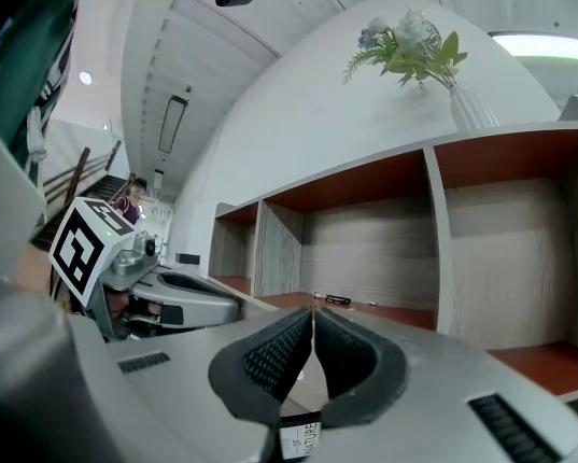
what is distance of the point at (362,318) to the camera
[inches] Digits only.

3.2

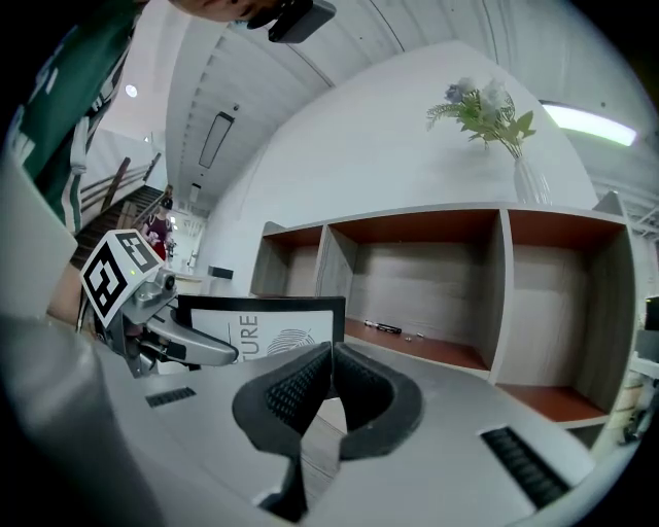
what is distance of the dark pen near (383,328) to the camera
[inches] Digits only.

13.6

